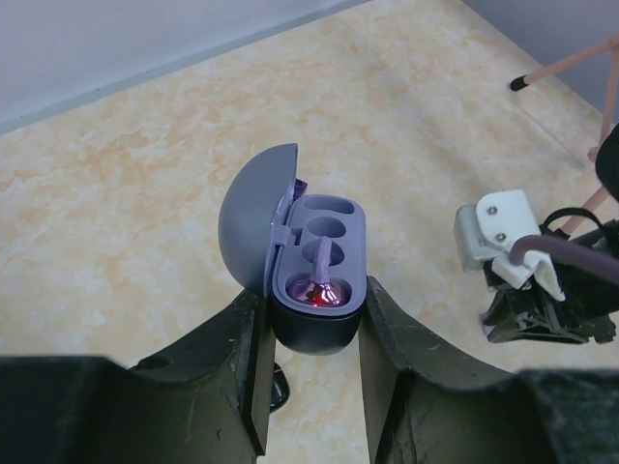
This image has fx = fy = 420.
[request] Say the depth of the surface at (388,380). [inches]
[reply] 3.5 in or so.
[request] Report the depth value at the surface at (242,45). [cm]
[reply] The surface at (242,45) sits about 61.6 cm away.
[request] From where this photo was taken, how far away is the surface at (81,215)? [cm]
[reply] Roughly 44.5 cm from the viewpoint.
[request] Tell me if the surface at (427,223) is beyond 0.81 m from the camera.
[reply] No
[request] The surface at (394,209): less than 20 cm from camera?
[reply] No
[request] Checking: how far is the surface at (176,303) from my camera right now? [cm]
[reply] 41.6 cm or so.
